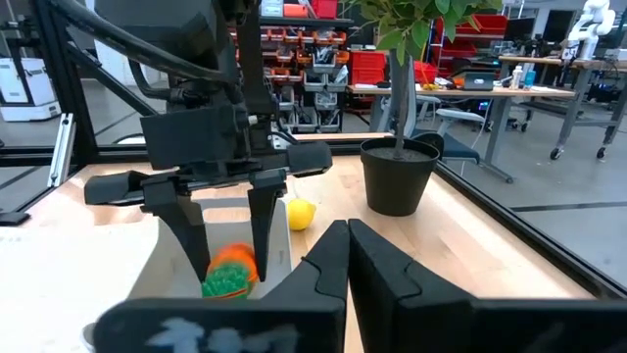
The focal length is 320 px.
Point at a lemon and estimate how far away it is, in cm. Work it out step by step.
Location: (301, 209)
Opposite edges: (301, 199), (301, 229)
Apparent size = 229 - 199 = 30 px
Physical size ≈ 4.2 cm
Depth = focal length · physical size / apparent size = 320 · 4.2 / 30 = 44.8 cm
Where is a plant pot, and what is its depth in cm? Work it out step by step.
Location: (395, 177)
Opposite edges: (364, 177), (429, 177)
Apparent size = 429 - 364 = 65 px
Physical size ≈ 9.5 cm
Depth = focal length · physical size / apparent size = 320 · 9.5 / 65 = 46.8 cm
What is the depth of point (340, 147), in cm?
74.8
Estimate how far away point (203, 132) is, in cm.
18.6
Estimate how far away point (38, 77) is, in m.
3.419
